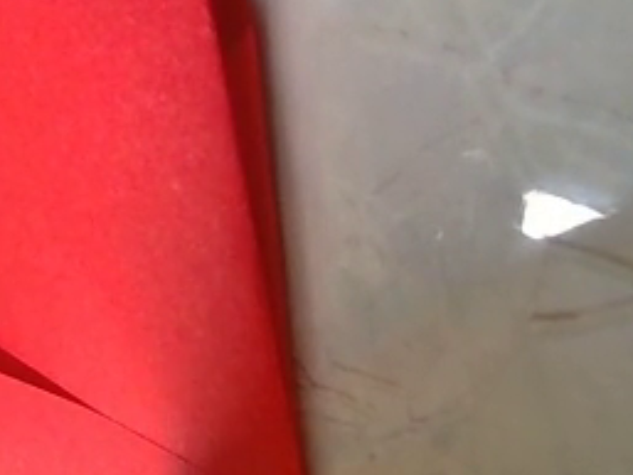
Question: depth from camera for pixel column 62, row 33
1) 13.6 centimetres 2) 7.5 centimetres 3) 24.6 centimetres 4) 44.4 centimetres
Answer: 2

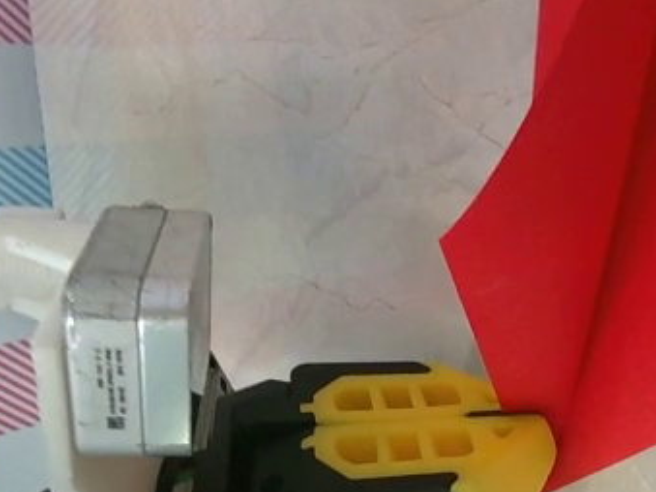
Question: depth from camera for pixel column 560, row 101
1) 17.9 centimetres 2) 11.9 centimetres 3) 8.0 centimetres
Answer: 1

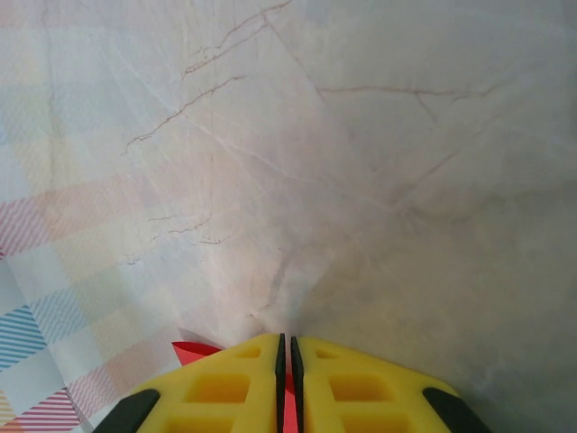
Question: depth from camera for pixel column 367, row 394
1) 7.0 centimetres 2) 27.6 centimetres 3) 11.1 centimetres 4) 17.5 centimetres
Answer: 1

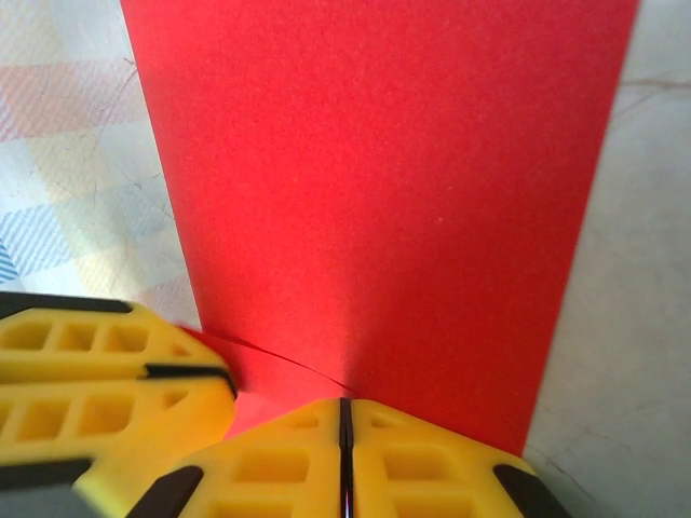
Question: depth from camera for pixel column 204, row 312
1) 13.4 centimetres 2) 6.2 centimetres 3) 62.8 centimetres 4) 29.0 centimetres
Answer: 1

